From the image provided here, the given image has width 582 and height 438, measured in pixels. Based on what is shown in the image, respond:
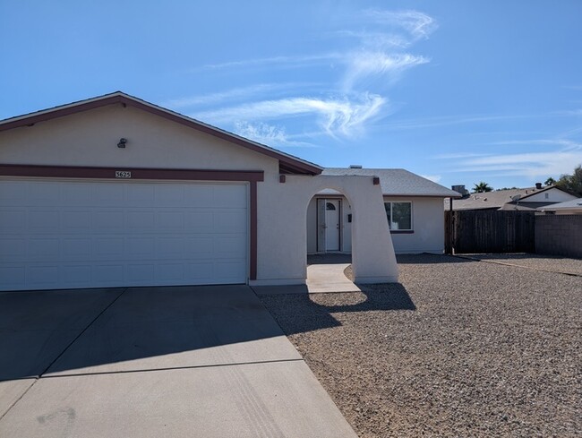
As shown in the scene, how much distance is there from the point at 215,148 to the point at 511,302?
24.4 feet

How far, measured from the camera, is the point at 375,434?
376 centimetres

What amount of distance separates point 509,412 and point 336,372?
1.83 metres

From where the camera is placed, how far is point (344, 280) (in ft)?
38.8

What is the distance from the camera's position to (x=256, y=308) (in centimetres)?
846

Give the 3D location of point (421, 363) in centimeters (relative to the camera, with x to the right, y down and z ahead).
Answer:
(159, 176, 547)

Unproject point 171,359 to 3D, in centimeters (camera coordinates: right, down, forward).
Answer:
(-148, 174, 554)

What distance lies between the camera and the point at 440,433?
376 centimetres

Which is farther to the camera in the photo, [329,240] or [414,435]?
[329,240]

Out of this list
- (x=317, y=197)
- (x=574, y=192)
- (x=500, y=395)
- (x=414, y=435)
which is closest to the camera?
(x=414, y=435)

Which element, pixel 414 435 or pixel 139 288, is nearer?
pixel 414 435

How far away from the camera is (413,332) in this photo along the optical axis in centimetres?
687

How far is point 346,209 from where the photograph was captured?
19938 millimetres

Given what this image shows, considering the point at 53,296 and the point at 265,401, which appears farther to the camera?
the point at 53,296

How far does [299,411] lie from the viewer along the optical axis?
13.6 ft

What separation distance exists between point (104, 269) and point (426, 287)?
770 cm

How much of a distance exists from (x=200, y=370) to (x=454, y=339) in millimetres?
3680

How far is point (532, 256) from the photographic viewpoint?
774 inches

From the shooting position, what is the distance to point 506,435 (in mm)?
3719

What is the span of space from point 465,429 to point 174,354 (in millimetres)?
3550

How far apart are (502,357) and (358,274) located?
5879 mm

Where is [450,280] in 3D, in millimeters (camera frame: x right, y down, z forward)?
(4311, 1667, 12102)

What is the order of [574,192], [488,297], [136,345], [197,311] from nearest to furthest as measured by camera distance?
[136,345] < [197,311] < [488,297] < [574,192]
